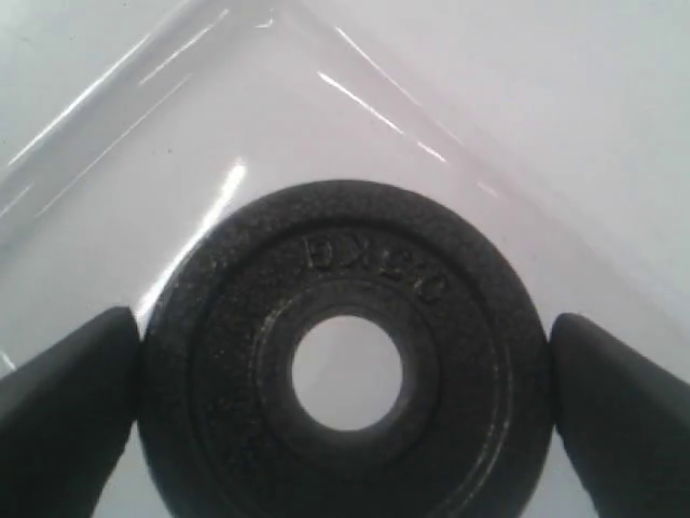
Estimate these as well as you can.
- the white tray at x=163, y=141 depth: 217 millimeters
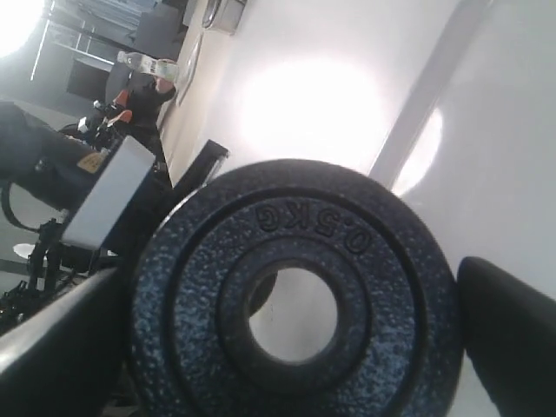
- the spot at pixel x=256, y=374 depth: 87 millimeters
